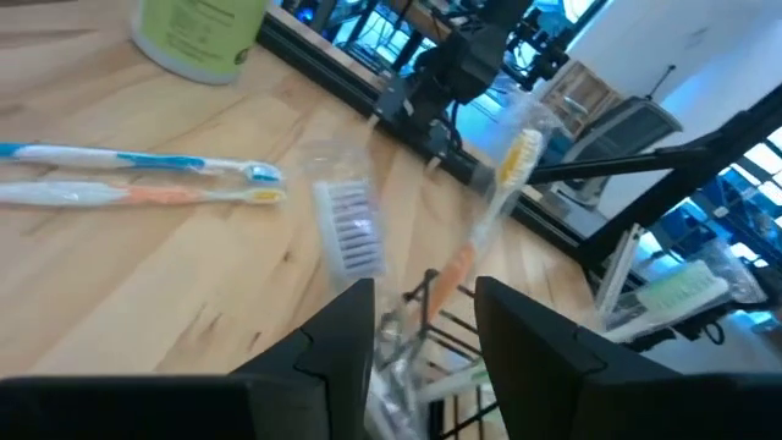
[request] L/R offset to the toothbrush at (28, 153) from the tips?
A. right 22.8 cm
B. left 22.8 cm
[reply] B
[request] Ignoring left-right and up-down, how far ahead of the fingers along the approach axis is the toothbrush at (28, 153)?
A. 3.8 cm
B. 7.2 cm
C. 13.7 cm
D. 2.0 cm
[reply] C
